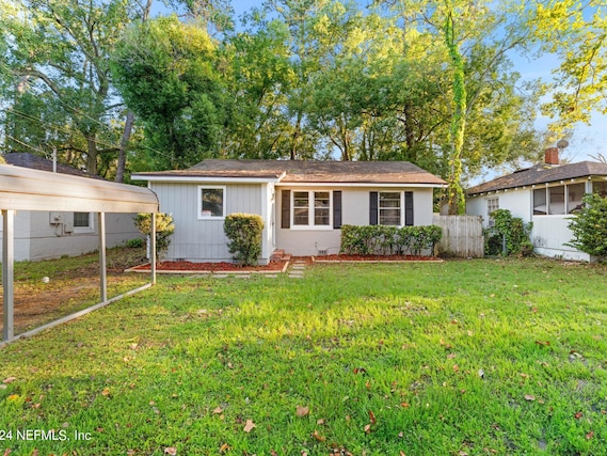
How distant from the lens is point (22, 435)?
226 cm

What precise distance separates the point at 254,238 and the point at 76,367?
18.5ft

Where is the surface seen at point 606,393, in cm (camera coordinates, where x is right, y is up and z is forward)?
(259, -141, 248)

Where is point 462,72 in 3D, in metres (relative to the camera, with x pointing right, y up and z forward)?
(7.40, 7.22, 13.71)

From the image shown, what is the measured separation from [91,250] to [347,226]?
35.1 feet

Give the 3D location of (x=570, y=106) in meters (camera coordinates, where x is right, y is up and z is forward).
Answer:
(13.62, 6.20, 14.85)

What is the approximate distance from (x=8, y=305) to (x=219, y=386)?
2952 mm

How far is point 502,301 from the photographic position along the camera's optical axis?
5059mm

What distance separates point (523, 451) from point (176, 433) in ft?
7.93

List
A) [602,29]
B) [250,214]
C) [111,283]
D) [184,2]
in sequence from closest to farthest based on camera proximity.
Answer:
[111,283] < [250,214] < [602,29] < [184,2]

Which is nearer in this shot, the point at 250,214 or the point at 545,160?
the point at 250,214

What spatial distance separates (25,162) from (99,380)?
13984 millimetres

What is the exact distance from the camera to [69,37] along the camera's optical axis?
1763cm

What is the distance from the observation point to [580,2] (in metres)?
12.9

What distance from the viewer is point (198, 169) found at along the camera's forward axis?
12.7 metres

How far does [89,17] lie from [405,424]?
22978 mm

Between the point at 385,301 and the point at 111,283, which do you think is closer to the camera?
the point at 385,301

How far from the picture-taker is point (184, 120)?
46.1 ft

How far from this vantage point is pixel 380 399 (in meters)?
2.50

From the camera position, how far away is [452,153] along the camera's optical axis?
14034mm

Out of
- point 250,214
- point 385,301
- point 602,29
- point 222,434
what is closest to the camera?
point 222,434

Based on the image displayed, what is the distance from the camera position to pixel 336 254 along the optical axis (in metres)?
11.2

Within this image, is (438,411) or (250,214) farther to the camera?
(250,214)
